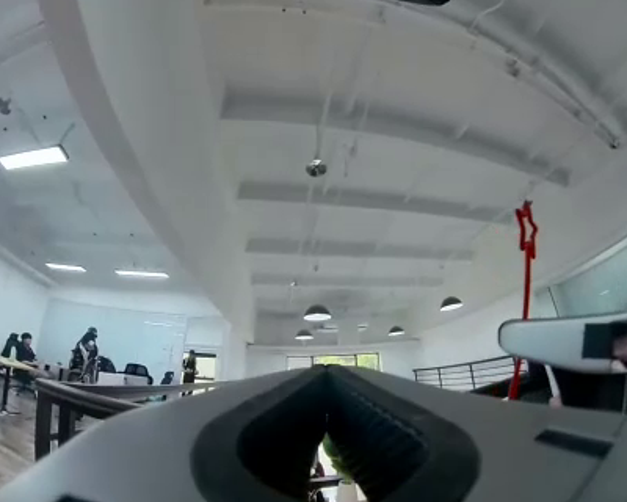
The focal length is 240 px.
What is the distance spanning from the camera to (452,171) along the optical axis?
3.129 meters

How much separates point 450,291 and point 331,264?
3.602 metres

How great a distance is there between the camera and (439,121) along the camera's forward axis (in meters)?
2.386

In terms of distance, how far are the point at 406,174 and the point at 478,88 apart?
153.3 cm

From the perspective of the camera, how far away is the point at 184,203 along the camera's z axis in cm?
178.2

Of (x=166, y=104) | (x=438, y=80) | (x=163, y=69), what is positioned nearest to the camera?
(x=163, y=69)

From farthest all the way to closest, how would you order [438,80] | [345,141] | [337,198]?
1. [337,198]
2. [345,141]
3. [438,80]

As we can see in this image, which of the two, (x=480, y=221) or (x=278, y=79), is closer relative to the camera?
(x=278, y=79)

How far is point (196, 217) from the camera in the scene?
6.912ft

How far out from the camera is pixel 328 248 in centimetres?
492.0

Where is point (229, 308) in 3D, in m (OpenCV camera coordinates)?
(-1.484, 1.016, 4.015)

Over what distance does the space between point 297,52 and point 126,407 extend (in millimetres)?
2669

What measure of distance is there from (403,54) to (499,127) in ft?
5.539

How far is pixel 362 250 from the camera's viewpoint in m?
5.007

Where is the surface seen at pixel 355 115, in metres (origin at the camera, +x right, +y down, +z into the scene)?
(0.456, -1.510, 2.381)

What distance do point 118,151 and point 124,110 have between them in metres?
0.224

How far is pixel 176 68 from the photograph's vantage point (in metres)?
1.208

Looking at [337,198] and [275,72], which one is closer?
[275,72]

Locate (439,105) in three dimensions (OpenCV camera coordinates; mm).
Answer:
(1409, -1628, 2200)

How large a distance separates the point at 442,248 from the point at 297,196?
3.796 m

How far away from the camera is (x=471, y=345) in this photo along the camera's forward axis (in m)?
5.514

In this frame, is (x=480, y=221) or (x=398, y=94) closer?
(x=398, y=94)

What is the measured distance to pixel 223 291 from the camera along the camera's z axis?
340.7 centimetres
